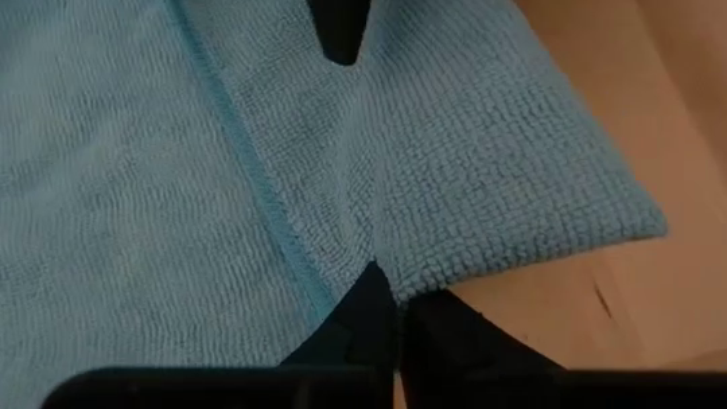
Compute the depth of pixel 26,285 in camera coordinates.
Answer: 14.3 centimeters
Do you think pixel 182,300 or pixel 374,234 is closer to the camera?
Answer: pixel 374,234
What's the z-distance of pixel 502,175 from the camera?
Answer: 10.2 centimeters
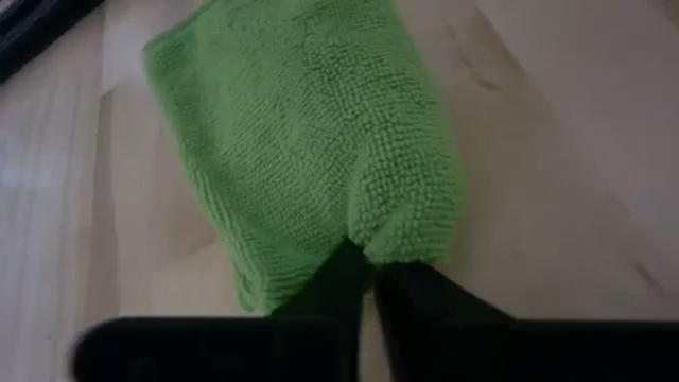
Compute the depth of pixel 239,15 in camera coordinates.
Answer: 15.7 centimeters
What's the z-distance of pixel 148,165 from the camera?
Answer: 19.9 centimeters
